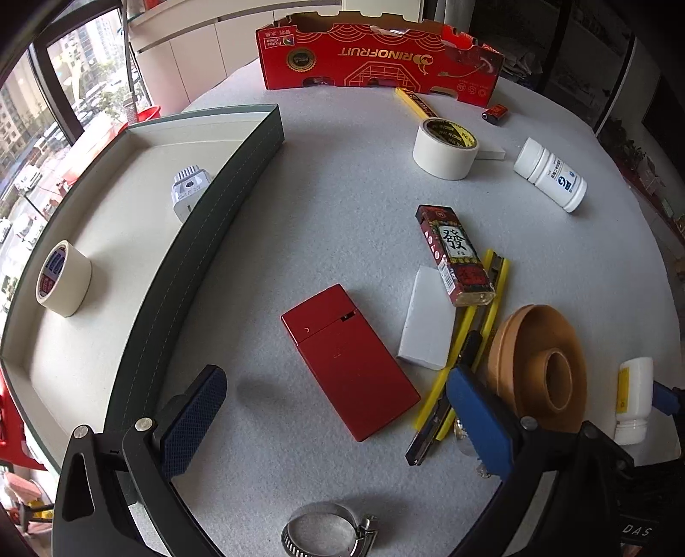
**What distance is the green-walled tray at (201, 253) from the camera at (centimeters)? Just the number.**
13.1

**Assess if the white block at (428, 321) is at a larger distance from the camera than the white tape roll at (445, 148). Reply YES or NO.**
NO

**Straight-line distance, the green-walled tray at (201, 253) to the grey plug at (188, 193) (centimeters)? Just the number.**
4.5

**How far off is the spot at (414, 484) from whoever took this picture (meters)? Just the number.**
0.095

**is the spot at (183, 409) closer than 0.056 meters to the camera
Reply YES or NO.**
NO

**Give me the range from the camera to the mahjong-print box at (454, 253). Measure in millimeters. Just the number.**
124

